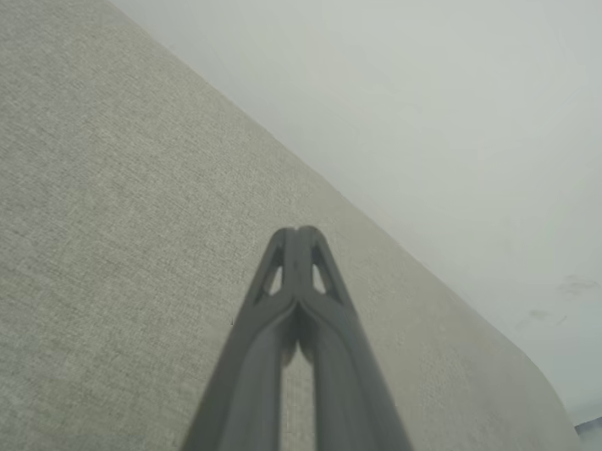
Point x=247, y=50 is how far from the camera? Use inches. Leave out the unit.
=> 21.6
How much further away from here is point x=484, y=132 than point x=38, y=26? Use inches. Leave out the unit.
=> 13.2
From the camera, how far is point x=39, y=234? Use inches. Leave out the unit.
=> 7.4
